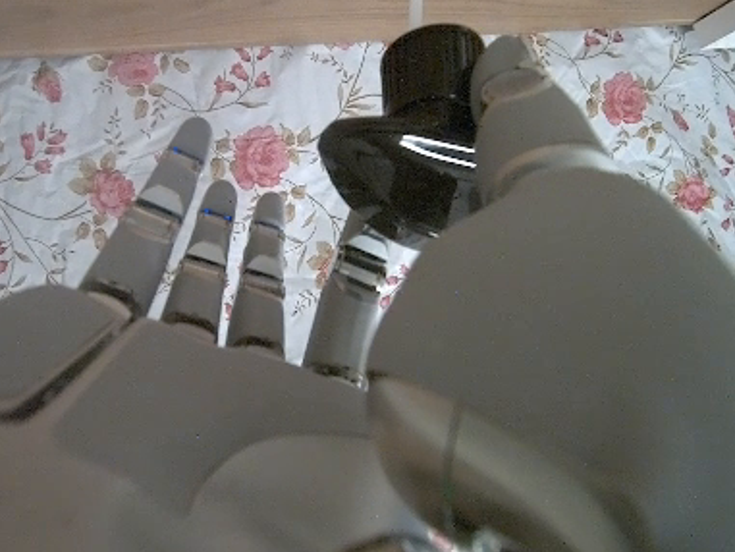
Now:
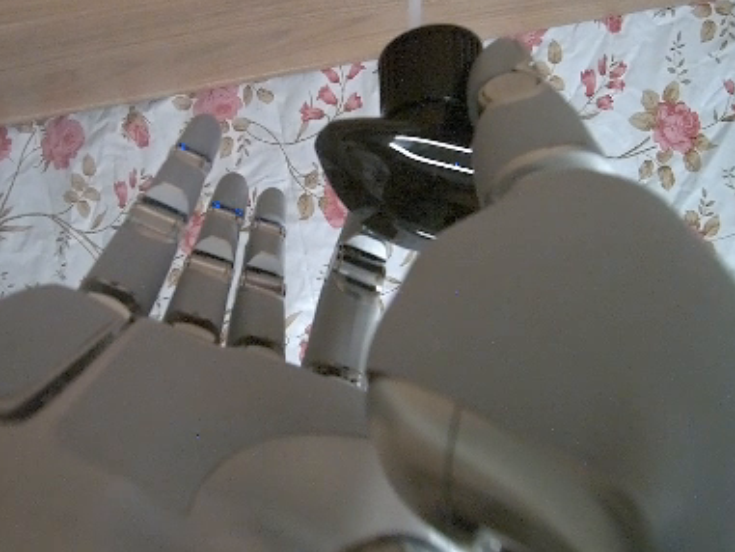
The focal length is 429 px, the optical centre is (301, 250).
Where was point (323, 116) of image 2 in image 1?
[235, 89]
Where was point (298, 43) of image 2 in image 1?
[213, 16]
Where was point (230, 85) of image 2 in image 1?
[147, 52]
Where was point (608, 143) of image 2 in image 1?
hidden
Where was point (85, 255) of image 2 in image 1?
out of view
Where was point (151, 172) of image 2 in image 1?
[61, 127]
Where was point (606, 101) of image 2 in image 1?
hidden
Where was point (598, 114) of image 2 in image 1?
hidden
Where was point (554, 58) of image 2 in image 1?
hidden
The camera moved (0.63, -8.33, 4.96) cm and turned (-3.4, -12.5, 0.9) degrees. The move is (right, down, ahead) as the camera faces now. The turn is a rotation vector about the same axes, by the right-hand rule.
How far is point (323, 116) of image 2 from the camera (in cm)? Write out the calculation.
Match in image 1: (235, 89)
Lens distortion: small, but non-square pixels can throw off triangulation
Depth ≈ 52.5 cm
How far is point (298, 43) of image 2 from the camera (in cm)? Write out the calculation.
Match in image 1: (213, 16)
Lens distortion: small, but non-square pixels can throw off triangulation
Depth ≈ 45.9 cm
